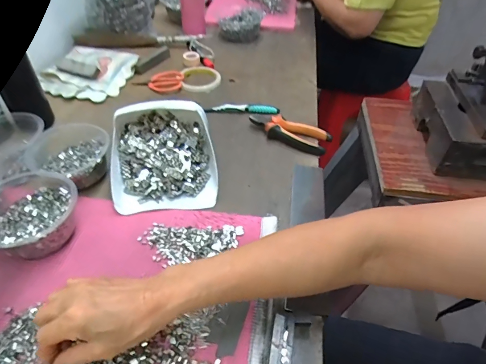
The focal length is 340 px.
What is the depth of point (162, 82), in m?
0.729
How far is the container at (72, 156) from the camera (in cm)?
52.8
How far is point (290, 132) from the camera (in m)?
0.607
